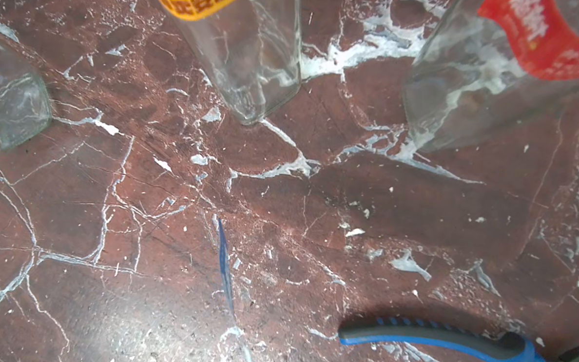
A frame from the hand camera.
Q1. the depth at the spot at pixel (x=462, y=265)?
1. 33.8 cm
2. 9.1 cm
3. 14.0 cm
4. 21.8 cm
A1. 4.

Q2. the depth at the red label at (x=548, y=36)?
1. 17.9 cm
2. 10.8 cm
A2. 2.

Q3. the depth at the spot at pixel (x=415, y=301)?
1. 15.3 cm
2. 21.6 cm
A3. 2.

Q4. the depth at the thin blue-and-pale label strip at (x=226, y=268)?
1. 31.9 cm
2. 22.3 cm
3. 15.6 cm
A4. 2.

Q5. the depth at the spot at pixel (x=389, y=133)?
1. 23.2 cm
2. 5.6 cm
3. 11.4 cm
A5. 1.

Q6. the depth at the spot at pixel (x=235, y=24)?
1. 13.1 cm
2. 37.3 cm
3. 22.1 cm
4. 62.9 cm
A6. 1.

